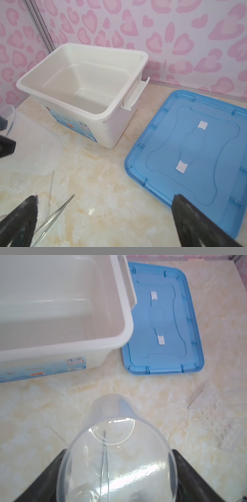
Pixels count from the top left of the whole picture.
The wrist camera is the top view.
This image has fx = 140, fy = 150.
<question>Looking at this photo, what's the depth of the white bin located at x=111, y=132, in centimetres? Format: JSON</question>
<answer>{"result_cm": 33.9}</answer>
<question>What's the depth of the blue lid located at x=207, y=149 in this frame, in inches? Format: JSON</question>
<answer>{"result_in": 15.2}</answer>
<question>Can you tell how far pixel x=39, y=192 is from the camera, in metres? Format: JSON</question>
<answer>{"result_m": 0.353}</answer>
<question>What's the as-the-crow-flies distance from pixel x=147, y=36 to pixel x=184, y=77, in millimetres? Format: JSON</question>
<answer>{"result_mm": 189}</answer>
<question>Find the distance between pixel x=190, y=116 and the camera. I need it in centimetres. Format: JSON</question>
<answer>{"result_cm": 44.9}</answer>
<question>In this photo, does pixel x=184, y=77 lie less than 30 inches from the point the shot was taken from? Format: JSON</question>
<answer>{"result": true}</answer>
